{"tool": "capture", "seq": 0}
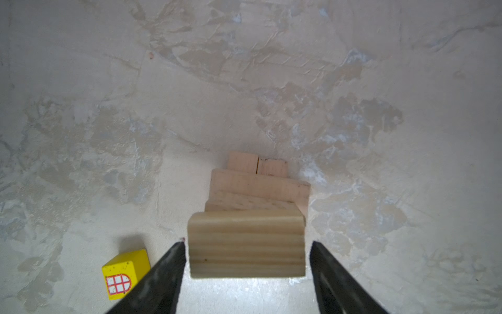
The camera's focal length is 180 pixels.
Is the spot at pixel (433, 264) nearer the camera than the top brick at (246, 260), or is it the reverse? the top brick at (246, 260)
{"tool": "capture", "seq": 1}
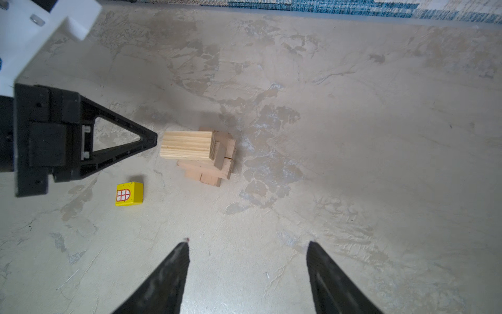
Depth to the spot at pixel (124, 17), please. about 0.390 m
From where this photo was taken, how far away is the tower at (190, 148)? about 0.197 m
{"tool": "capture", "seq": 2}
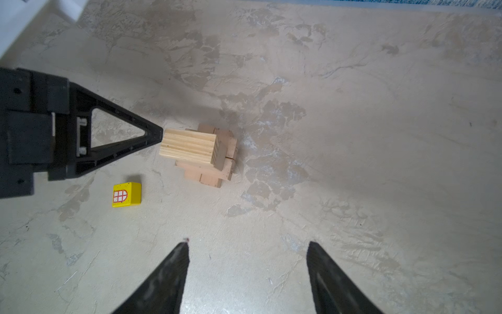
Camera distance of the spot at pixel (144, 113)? about 0.293 m
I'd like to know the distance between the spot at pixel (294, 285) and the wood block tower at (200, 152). about 0.177 m
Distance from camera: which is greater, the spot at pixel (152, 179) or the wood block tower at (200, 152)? the spot at pixel (152, 179)
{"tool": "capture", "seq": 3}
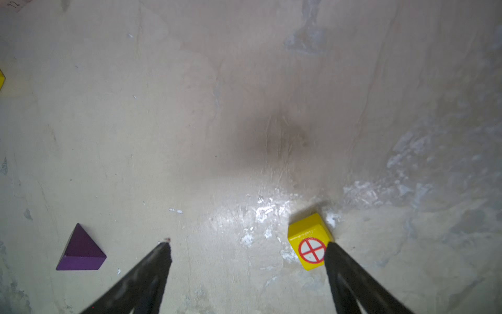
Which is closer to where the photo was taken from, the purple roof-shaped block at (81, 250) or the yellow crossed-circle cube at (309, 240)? the yellow crossed-circle cube
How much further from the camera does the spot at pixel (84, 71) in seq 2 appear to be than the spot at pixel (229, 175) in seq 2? about 0.120 m
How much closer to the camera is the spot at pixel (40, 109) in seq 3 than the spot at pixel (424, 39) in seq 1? 0.057 m
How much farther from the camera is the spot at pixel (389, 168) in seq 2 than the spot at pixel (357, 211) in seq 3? 0.076 m
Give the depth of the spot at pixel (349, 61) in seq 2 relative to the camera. about 0.259 m
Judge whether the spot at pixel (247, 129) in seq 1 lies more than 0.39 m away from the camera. no
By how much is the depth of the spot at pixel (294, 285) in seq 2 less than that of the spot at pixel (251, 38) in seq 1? 0.118 m
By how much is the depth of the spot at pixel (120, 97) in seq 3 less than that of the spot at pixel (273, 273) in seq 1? 0.034 m
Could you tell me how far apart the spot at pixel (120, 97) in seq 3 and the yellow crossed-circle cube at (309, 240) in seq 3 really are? about 0.220 m
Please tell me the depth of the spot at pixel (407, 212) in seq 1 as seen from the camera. about 0.215 m
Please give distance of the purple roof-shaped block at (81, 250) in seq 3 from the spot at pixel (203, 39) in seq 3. about 0.266 m
